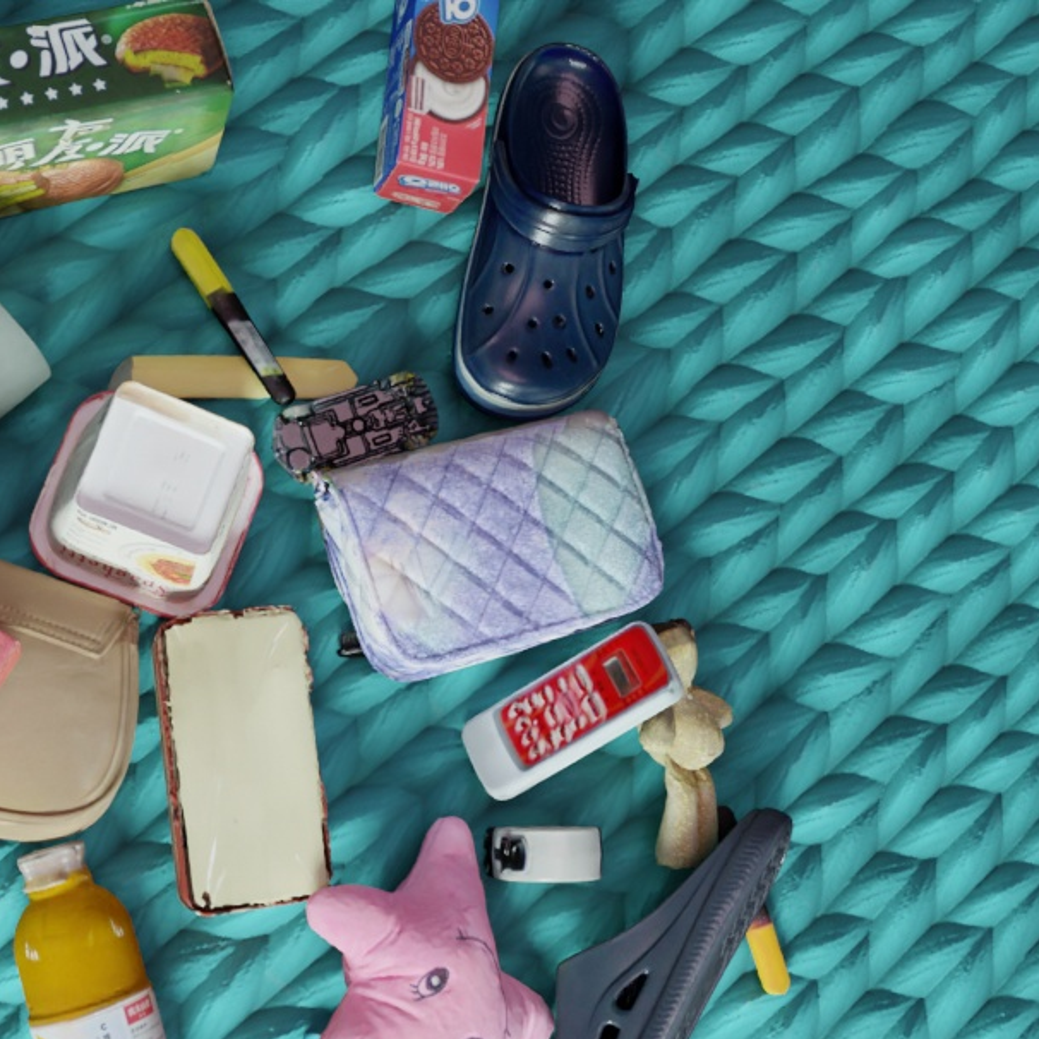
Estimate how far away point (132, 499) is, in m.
0.814
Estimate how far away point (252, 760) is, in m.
0.852
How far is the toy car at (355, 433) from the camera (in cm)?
95.5
